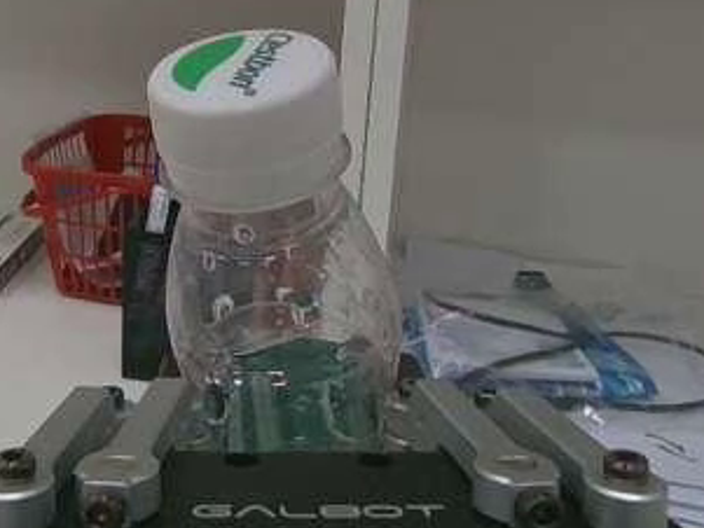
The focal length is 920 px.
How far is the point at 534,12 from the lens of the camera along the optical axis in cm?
76.7

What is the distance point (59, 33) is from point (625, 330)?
1.794ft

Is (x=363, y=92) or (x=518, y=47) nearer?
(x=363, y=92)

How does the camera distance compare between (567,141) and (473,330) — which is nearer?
(473,330)

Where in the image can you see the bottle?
[267, 227]

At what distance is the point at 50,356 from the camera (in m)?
0.643

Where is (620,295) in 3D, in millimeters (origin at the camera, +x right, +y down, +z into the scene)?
(215, 23, 776)

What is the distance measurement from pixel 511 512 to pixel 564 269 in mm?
695

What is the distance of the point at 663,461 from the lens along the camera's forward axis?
0.583m

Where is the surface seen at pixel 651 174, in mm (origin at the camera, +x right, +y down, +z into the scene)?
(254, -79, 812)

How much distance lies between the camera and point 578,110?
79.6 centimetres

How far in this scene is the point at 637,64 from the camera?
77.7 cm

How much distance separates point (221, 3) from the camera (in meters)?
0.787

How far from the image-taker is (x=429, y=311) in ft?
2.164

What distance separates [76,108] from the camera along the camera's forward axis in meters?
0.837

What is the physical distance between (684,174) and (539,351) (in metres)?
0.264
